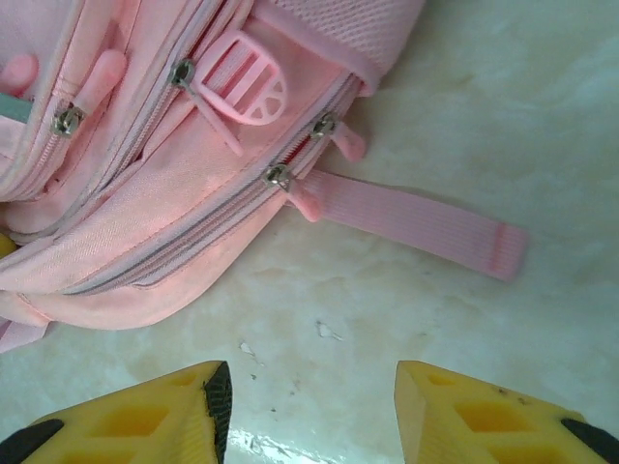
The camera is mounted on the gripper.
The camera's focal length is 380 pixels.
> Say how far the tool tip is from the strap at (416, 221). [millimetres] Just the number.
128
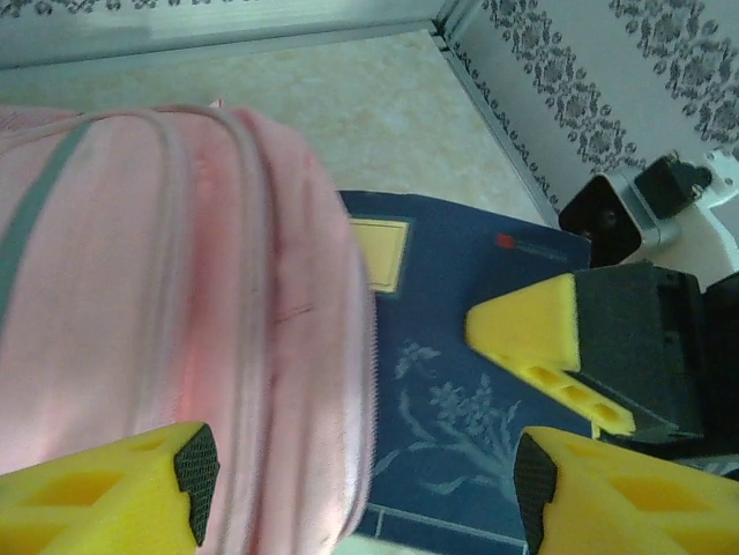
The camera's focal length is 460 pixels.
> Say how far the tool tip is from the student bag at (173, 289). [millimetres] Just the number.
95
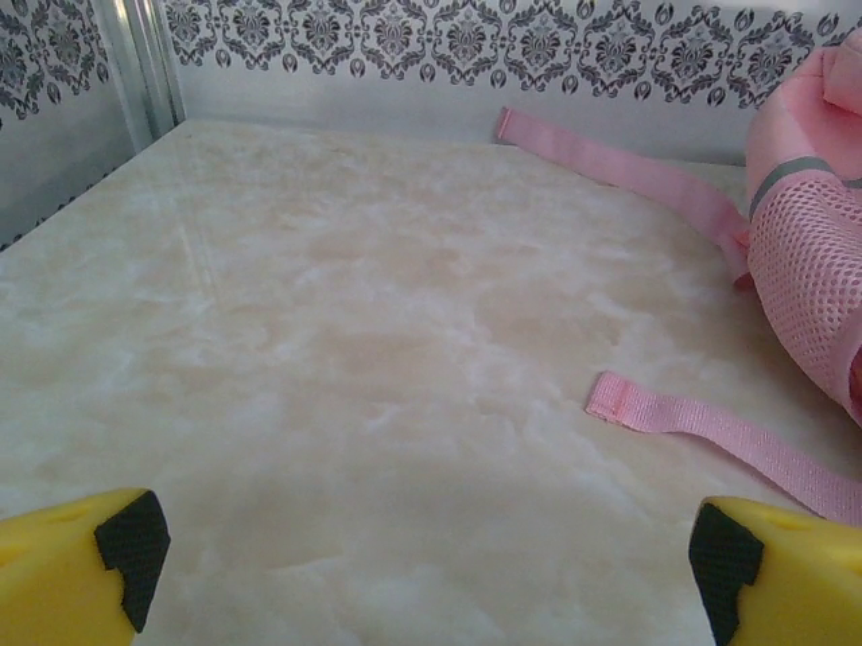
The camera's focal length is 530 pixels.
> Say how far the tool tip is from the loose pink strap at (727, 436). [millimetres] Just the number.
166
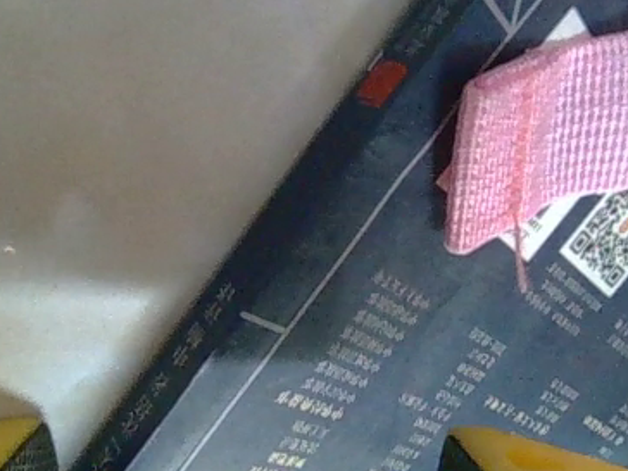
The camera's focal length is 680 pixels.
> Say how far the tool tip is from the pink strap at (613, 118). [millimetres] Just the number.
73
